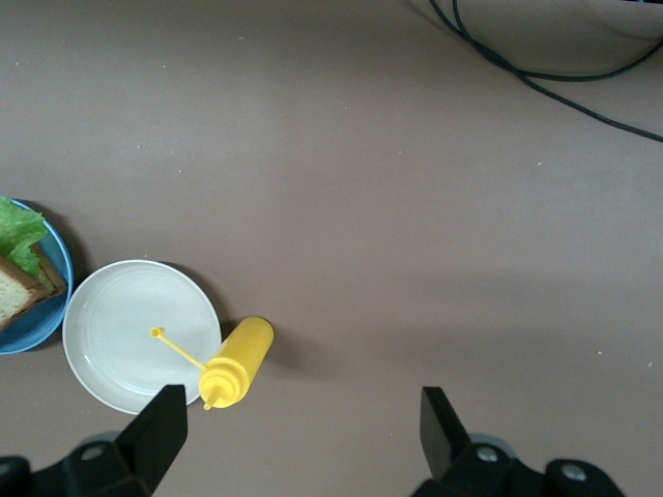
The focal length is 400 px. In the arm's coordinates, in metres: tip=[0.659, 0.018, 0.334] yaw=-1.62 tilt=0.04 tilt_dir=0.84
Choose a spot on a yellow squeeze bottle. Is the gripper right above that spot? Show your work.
Yellow squeeze bottle: at (229, 373)
Going straight down, the gripper lands at: (332, 274)
Gap right in the picture ~ -0.092 m
Gap up in the picture ~ -0.071 m
Picture right, in the arm's axes = (cos(yaw), sin(yaw)) = (cos(-1.62), sin(-1.62)) = (-0.049, -0.999)
Picture up, in the arm's axes = (-sin(yaw), cos(yaw)) = (0.999, -0.049)
Move = gap right * picture right + gap up * picture up = -0.092 * (-0.049, -0.999) + (-0.071) * (0.999, -0.049) = (-0.066, 0.095) m
Target = tip + move = (0.659, 0.018) + (-0.066, 0.095) = (0.593, 0.113) m
Length of the move = sqrt((-0.066)**2 + 0.095**2) = 0.116 m
Lined up (within 0.02 m)? 0.116 >= 0.02, so no
